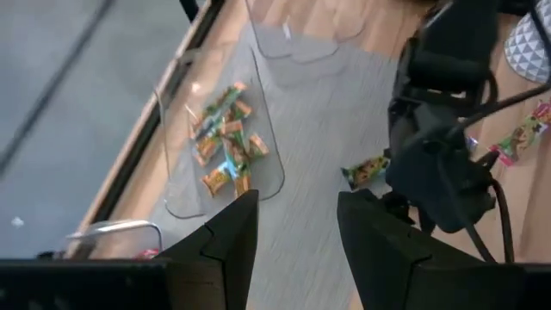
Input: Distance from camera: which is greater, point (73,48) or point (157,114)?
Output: point (73,48)
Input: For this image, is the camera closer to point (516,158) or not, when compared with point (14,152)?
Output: yes
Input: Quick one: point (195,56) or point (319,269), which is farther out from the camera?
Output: point (195,56)
